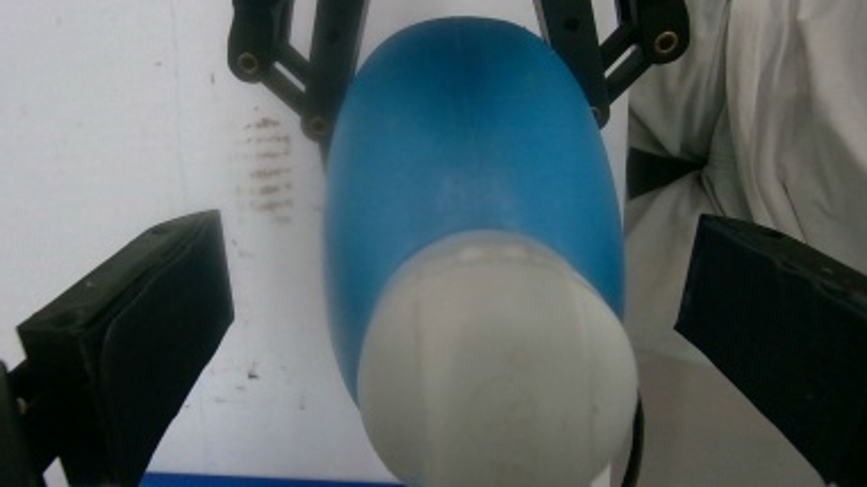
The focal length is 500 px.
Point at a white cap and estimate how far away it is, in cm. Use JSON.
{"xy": [497, 369], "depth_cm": 4.7}
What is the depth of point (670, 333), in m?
0.45
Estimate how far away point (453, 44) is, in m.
0.09
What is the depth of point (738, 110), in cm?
41.0
